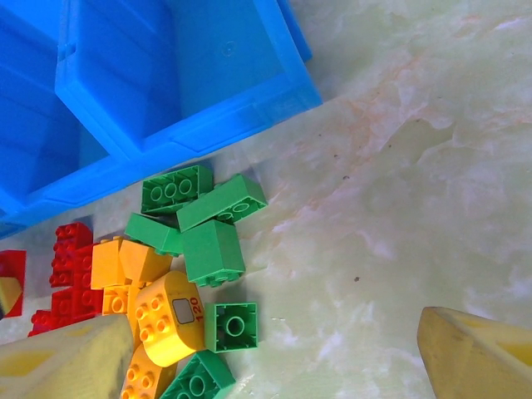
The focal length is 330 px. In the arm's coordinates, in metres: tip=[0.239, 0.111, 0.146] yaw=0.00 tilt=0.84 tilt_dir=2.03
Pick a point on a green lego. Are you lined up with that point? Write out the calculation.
Green lego: pixel (233, 199)
Going straight down, the gripper lands at: (368, 310)
Error right in the image ≈ -0.080 m
Error up in the image ≈ 0.078 m
Image right, in the arm's axes = (cos(yaw), sin(yaw)) = (cos(0.00), sin(0.00)) = (1.000, 0.000)
Image up, in the arm's axes = (-sin(yaw), cos(yaw)) = (0.000, 1.000)
Move = error right × image right + error up × image up = -0.080 × (1.000, 0.000) + 0.078 × (0.000, 1.000) = (-0.080, 0.078) m
Goal = tip + move = (0.239, 0.111) + (-0.080, 0.078) = (0.159, 0.189) m
Distance to move = √((-0.080)² + 0.078²) = 0.112 m
Lined up (within 0.02 m)? 0.112 ≥ 0.02, so no
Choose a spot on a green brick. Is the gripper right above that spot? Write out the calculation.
Green brick: pixel (211, 245)
Going straight down, the gripper lands at: (368, 310)
Error right in the image ≈ -0.098 m
Error up in the image ≈ 0.046 m
Image right, in the arm's axes = (cos(yaw), sin(yaw)) = (cos(0.00), sin(0.00)) = (1.000, 0.000)
Image up, in the arm's axes = (-sin(yaw), cos(yaw)) = (0.000, 1.000)
Move = error right × image right + error up × image up = -0.098 × (1.000, 0.000) + 0.046 × (0.000, 1.000) = (-0.098, 0.046) m
Goal = tip + move = (0.239, 0.111) + (-0.098, 0.046) = (0.141, 0.157) m
Distance to move = √((-0.098)² + 0.046²) = 0.108 m
Lined up (within 0.02 m)? 0.108 ≥ 0.02, so no
